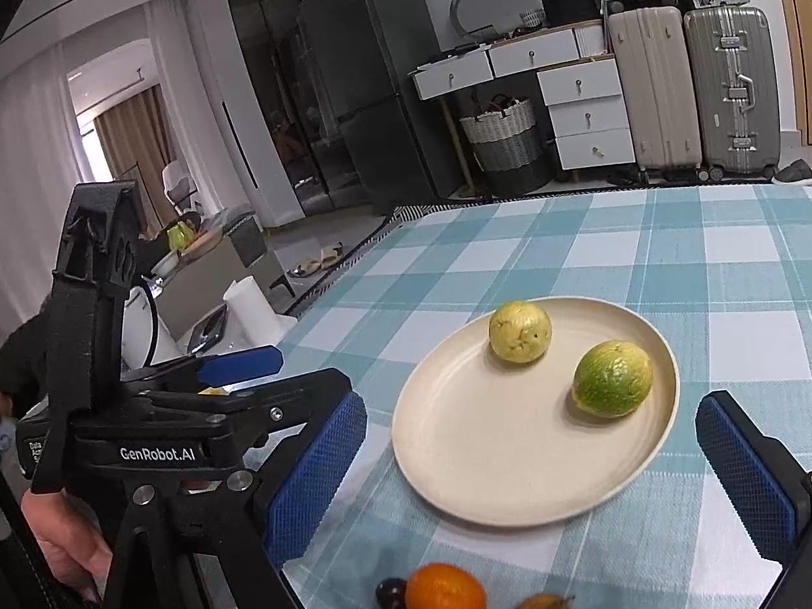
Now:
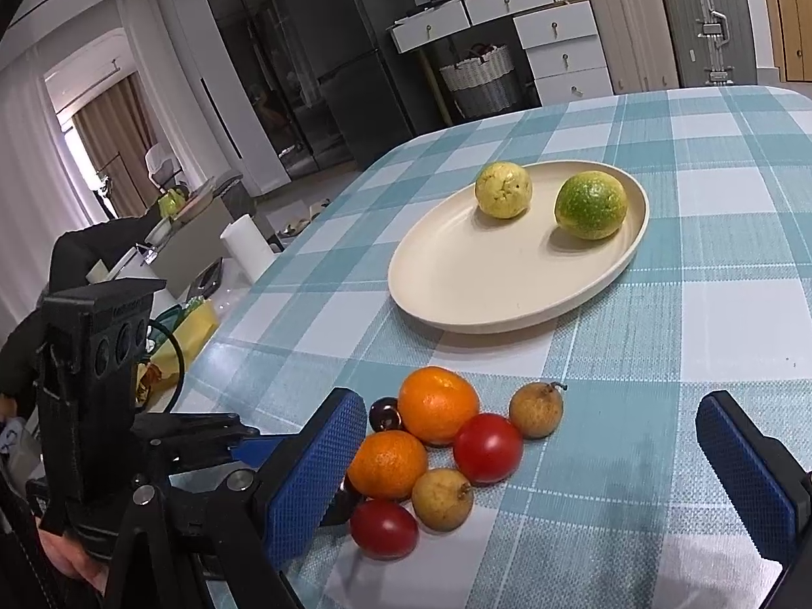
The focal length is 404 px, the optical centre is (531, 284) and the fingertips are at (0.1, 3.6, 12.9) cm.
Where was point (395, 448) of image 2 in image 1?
out of view
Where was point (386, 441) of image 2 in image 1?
out of view
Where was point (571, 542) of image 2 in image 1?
out of view
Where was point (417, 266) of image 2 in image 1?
[422, 420]
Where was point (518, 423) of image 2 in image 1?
out of view
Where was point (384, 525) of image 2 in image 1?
out of view
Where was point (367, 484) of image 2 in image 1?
out of view
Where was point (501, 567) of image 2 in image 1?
out of view
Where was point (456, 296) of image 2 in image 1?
[463, 468]
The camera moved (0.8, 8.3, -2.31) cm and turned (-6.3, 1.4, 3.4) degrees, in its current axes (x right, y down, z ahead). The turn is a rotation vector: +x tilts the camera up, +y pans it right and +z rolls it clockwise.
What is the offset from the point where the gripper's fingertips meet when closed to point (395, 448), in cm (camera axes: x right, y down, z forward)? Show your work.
Match in image 1: out of view, so can't triangulate
Depth ≈ 16.4 cm
Right of the camera ≈ -6.1 cm
Down from the camera ≈ 7.4 cm
Offset = (right, down, depth) - fingertips = (-6.1, 7.4, 16.4) - (0.1, 3.6, 12.9) = (-6.2, 3.8, 3.5) cm
Would closing now pinch that exact spot? no
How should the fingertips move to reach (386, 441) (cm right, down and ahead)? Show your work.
Match in image 1: out of view, so can't triangulate
Depth ≈ 16.5 cm
Right of the camera ≈ -6.6 cm
Down from the camera ≈ 7.1 cm
Offset = (right, down, depth) - fingertips = (-6.6, 7.1, 16.5) - (0.1, 3.6, 12.9) = (-6.7, 3.5, 3.6) cm
Would closing now pinch that exact spot? no
